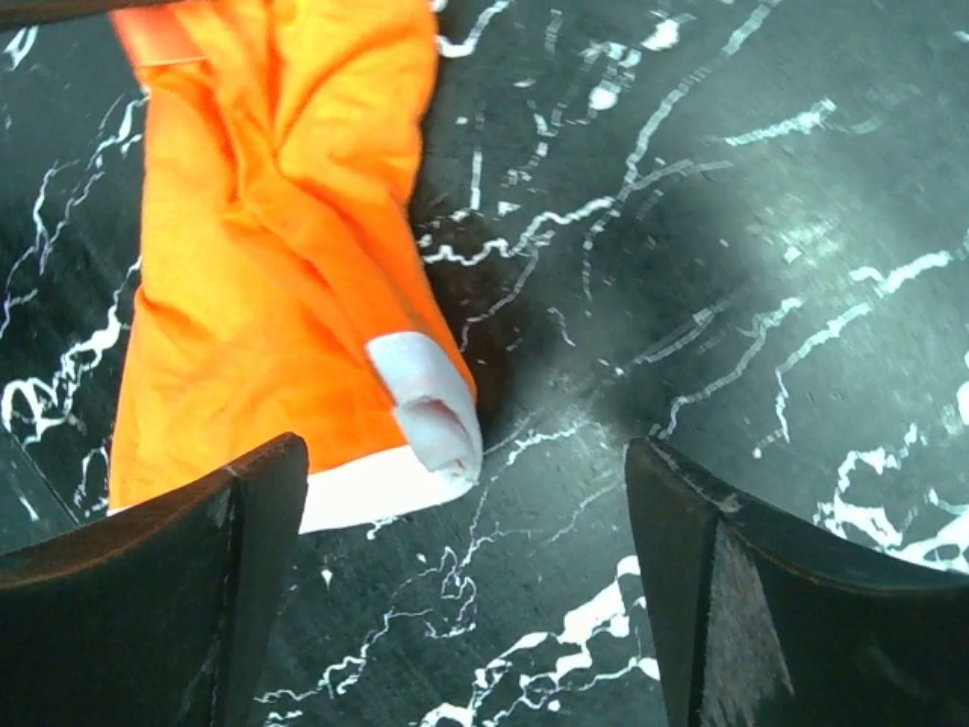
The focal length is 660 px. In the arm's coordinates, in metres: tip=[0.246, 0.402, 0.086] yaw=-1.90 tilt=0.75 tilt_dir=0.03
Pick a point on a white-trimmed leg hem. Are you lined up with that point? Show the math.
White-trimmed leg hem: pixel (427, 403)
Where the gripper would land if lowered straight down: (537, 388)
Error right in the image ≈ -0.013 m
Error up in the image ≈ 0.007 m (measured in the arm's xy plane; from this camera angle, the point appears below the landing spot)
Image right, in the arm's axes = (cos(yaw), sin(yaw)) = (cos(-1.90), sin(-1.90)) = (-0.323, -0.946)
Image up, in the arm's axes = (-sin(yaw), cos(yaw)) = (0.946, -0.323)
Move = error right * image right + error up * image up = -0.013 * (-0.323, -0.946) + 0.007 * (0.946, -0.323) = (0.011, 0.010) m
Goal = tip + move = (0.246, 0.402) + (0.011, 0.010) = (0.257, 0.412) m
Length of the move = sqrt(0.011^2 + 0.010^2) = 0.015 m
Lined up (within 0.02 m)? 0.015 < 0.02, so yes
